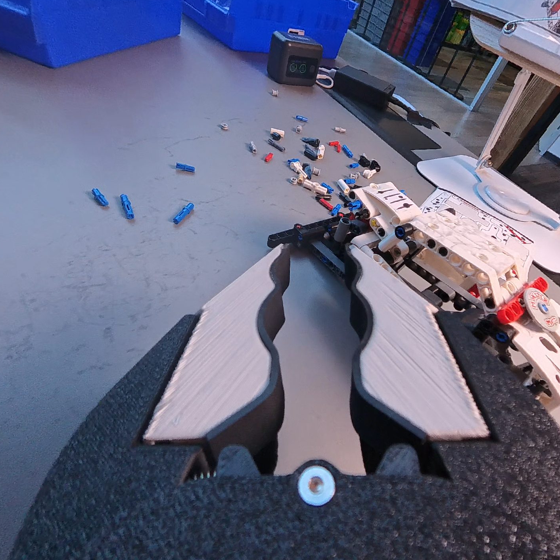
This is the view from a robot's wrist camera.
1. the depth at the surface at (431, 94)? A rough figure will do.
3.47 m
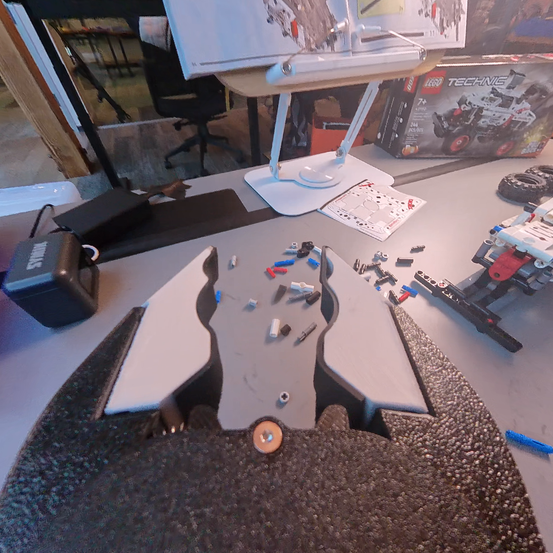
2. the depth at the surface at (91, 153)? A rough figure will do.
2.38 m
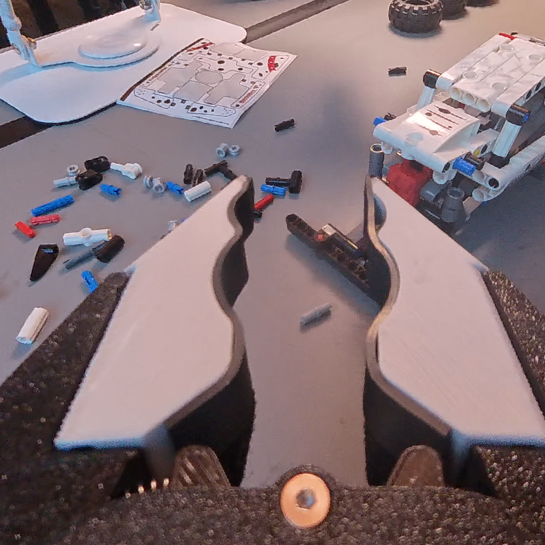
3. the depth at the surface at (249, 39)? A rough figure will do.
0.43 m
